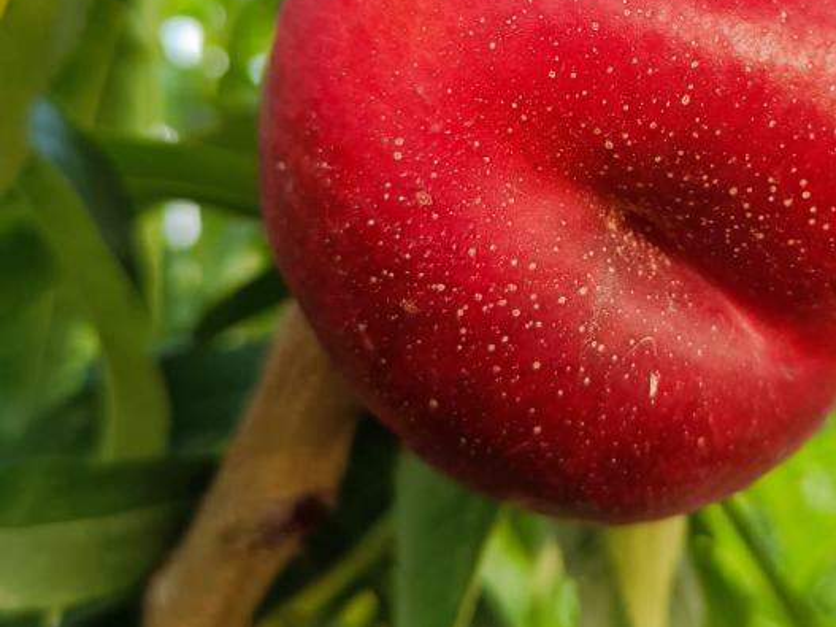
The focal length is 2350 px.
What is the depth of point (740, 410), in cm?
24.8
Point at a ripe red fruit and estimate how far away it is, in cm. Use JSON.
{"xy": [619, 132], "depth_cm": 24.1}
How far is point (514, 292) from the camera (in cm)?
23.9
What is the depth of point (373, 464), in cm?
32.8
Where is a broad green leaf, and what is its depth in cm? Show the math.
Pixel: (102, 310)
Opposite edges: (38, 151), (153, 453)
Span in pixels = sqrt((153 - 38)**2 + (453 - 151)**2) = 323 px
Physical span ~ 4.4 cm
Distance from the camera = focal length * physical span / span in pixels = 2350 * 4.4 / 323 = 32.0 cm
